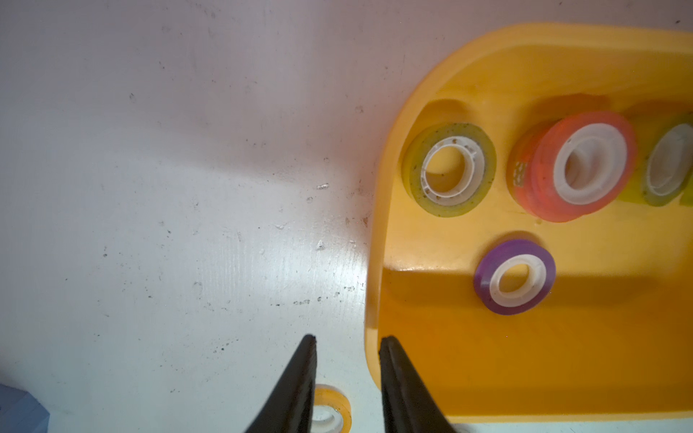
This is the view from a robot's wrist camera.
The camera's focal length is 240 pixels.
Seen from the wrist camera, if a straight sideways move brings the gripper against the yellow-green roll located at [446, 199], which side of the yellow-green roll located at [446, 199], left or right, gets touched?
left

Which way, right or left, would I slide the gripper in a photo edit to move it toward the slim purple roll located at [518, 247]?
right

